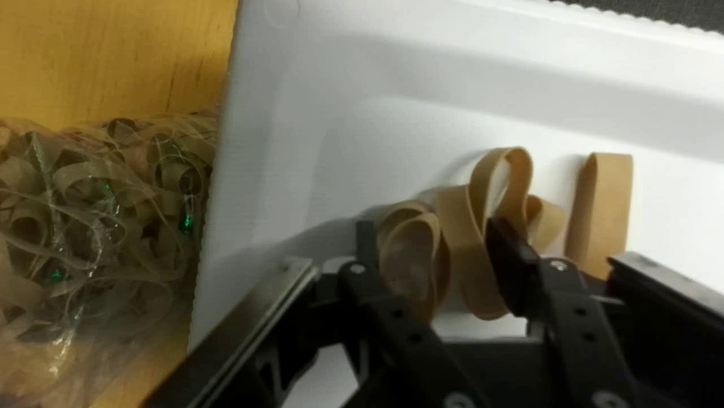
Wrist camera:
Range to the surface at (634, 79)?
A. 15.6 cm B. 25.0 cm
A
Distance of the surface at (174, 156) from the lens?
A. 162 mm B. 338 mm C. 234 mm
C
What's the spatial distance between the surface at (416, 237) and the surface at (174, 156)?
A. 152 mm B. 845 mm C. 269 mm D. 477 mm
A
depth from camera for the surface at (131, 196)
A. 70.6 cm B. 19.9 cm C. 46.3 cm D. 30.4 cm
B
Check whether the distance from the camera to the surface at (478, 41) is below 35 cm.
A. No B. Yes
B
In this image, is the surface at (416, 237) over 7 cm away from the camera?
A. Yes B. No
A
